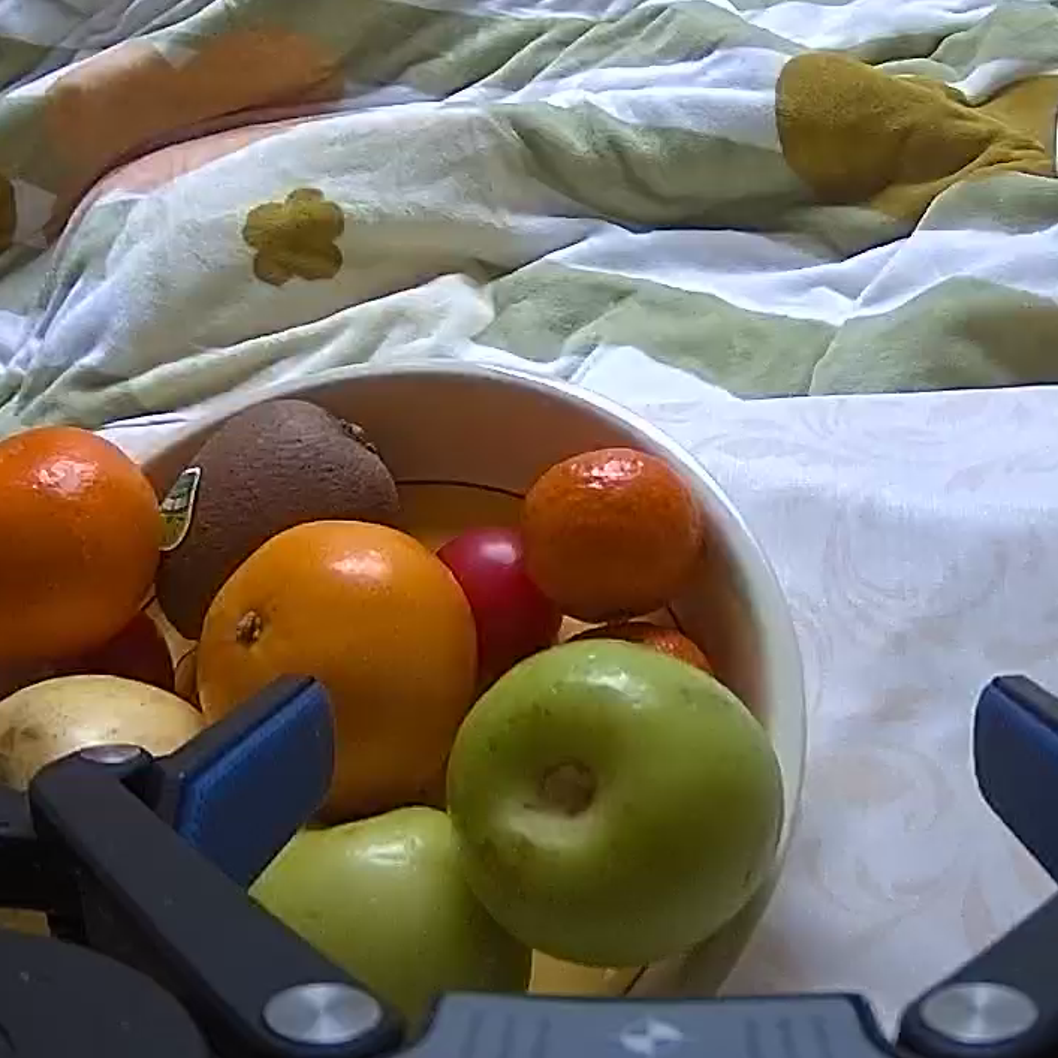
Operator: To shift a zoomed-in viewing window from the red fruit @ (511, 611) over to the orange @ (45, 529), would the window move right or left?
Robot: left
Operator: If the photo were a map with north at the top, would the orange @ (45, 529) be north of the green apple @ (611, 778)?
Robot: yes
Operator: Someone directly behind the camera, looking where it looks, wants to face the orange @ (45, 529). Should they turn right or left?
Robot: left
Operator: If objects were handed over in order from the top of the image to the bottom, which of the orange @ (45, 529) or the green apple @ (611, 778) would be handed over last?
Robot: the green apple
